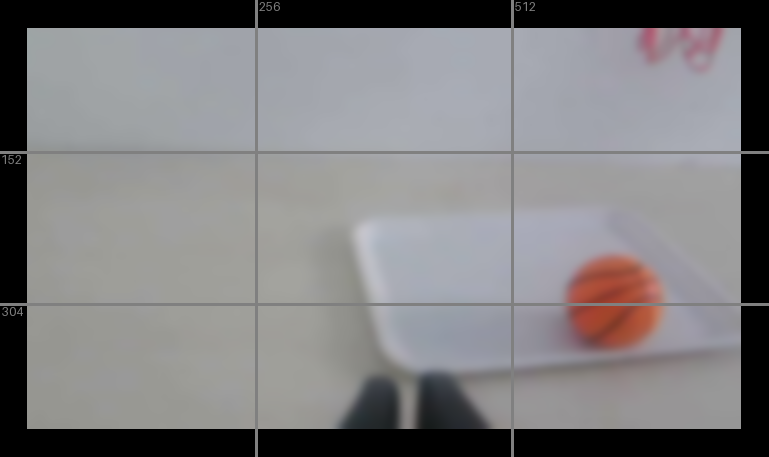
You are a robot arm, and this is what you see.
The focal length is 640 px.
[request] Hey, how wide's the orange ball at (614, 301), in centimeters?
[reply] approx. 5.8 centimeters
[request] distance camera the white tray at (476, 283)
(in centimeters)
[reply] approx. 48.7 centimeters
